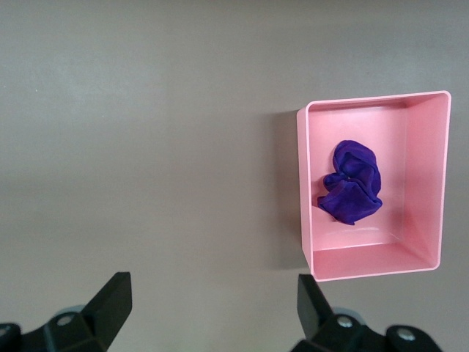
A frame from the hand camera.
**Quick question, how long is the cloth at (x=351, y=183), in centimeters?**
15.1 centimeters

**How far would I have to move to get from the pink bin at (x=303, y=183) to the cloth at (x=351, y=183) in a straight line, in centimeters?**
8.6 centimeters

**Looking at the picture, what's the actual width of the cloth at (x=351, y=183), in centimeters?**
10.0 centimeters

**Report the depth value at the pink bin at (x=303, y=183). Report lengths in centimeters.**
52.8 centimeters

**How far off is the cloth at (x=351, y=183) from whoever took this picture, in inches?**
20.5 inches

